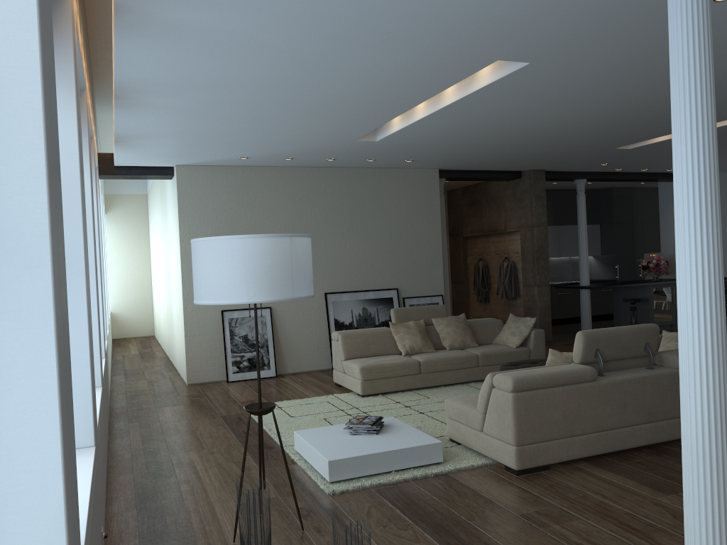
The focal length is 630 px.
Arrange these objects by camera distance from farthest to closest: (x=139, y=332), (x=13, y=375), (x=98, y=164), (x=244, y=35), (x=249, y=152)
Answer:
1. (x=139, y=332)
2. (x=98, y=164)
3. (x=249, y=152)
4. (x=244, y=35)
5. (x=13, y=375)

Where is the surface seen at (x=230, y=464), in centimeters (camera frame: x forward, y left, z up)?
(500, 106, -152)

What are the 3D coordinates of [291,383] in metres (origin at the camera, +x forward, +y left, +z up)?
(8.33, 0.95, -1.47)

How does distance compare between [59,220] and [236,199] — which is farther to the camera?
[236,199]

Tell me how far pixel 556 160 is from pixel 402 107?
15.0 ft

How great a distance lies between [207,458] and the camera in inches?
205

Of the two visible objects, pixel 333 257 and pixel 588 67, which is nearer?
pixel 588 67

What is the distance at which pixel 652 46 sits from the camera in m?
4.50

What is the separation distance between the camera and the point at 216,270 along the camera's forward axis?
11.1 ft

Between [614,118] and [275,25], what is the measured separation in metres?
4.52

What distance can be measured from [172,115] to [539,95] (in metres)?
3.38

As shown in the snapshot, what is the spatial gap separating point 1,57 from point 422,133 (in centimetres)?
605

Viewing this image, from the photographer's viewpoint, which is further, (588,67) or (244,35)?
(588,67)

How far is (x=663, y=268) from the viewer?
12.0m

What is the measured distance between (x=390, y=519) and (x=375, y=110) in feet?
12.3

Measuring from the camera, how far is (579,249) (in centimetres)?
1163

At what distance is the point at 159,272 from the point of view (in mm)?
12715

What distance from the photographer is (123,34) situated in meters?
3.81

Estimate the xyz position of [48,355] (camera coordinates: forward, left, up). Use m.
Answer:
(1.49, 0.75, -0.20)

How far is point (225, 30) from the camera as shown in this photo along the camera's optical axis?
3.82m

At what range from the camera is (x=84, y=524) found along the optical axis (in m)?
2.21

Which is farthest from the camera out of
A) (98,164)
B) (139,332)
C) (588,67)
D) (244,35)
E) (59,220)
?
(139,332)

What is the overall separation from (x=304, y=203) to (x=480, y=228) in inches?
172
